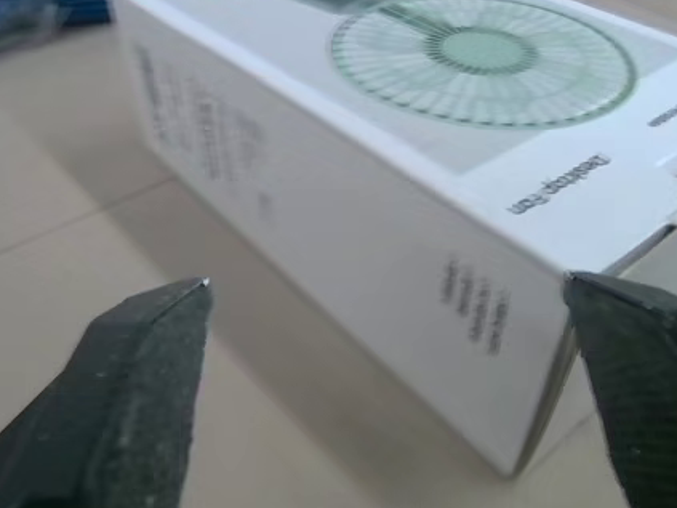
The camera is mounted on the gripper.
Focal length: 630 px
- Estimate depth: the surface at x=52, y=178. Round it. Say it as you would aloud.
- Thirty-one centimetres
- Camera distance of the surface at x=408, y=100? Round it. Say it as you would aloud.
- Twenty centimetres
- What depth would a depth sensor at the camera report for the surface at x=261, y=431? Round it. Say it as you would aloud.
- Twenty centimetres
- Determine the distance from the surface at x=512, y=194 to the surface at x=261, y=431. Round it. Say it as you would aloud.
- Eleven centimetres
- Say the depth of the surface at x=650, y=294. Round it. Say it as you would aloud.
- Nine centimetres
